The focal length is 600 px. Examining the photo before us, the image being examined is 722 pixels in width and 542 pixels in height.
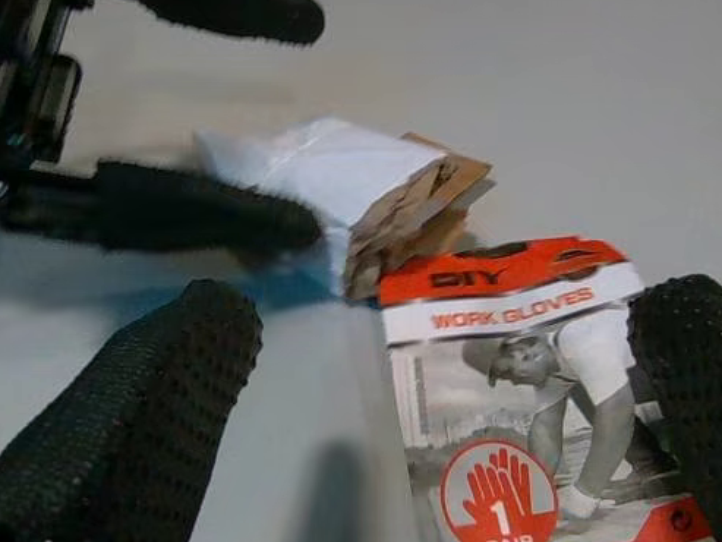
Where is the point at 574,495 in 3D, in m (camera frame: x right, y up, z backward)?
(0.044, -0.047, -0.120)

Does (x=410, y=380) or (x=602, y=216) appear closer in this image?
(x=410, y=380)

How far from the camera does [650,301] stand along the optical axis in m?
0.095

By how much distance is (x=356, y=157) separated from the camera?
0.599 feet

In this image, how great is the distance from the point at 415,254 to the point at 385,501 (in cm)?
7.4

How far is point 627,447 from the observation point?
0.122 meters

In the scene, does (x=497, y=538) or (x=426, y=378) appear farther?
(x=426, y=378)

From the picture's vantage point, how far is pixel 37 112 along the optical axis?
0.161 m

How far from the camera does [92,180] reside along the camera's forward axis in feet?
0.479

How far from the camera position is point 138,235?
155 millimetres

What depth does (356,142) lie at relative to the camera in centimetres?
19.0

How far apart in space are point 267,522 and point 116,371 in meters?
0.078

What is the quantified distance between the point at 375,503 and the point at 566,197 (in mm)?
120

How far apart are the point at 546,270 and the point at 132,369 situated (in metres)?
0.117

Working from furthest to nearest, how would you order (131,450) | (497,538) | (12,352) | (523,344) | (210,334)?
(12,352), (523,344), (497,538), (210,334), (131,450)

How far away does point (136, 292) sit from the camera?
0.622ft

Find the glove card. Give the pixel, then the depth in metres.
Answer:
[536, 407], 0.131 metres

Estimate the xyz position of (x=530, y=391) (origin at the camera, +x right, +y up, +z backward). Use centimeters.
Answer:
(3.9, -2.8, -13.4)
